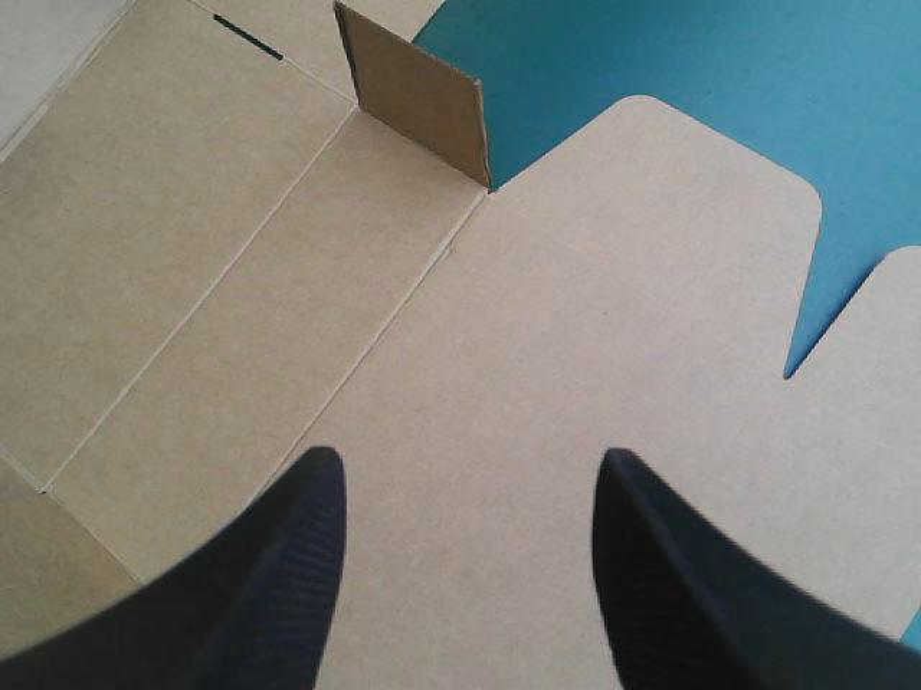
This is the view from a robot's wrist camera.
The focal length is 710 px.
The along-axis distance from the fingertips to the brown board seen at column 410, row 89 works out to 282 millimetres.
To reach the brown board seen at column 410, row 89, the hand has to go left.
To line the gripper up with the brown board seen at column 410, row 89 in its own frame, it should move 27 millimetres left and 50 millimetres up.
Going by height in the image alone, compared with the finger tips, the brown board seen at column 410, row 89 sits higher.
